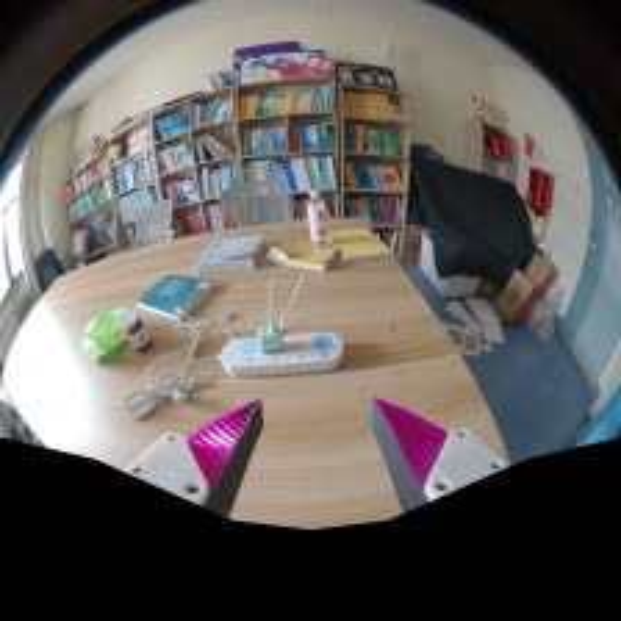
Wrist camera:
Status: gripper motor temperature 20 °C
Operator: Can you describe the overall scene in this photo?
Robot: A wooden table holds books, cables and a few small items in a room lined with full bookshelves. Chairs stand on the far side of the table, and to the right a large black cover is draped over something near some cardboard boxes. Two gripper fingers with magenta inner surfaces reach in from the bottom.
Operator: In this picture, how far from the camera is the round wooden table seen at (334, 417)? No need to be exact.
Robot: 36 cm.
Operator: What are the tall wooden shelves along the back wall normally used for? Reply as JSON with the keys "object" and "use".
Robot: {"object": "bookshelves", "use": "storing and displaying books"}
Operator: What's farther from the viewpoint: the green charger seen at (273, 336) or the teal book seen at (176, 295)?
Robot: The teal book.
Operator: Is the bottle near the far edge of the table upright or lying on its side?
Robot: Standing upright
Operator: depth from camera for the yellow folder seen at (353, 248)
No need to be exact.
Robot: 83 cm.
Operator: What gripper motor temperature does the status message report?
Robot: The gripper motor temperature is reported as 20 °C.
